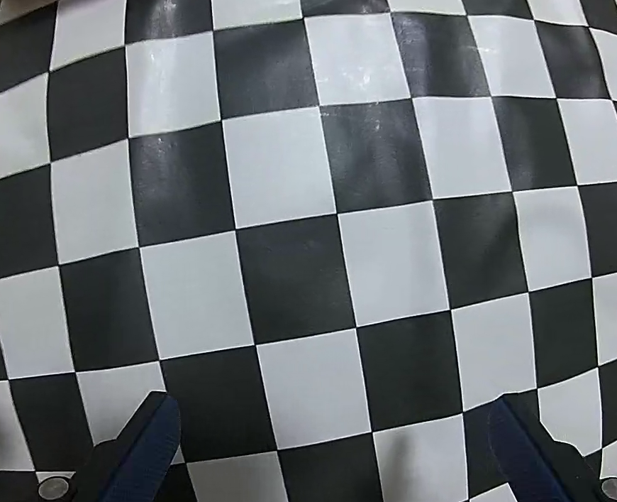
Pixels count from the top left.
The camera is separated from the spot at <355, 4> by 13.9 cm.
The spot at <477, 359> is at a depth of 13.6 cm.
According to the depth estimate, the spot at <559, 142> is 14.2 cm from the camera.
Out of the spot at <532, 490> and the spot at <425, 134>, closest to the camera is the spot at <532, 490>.
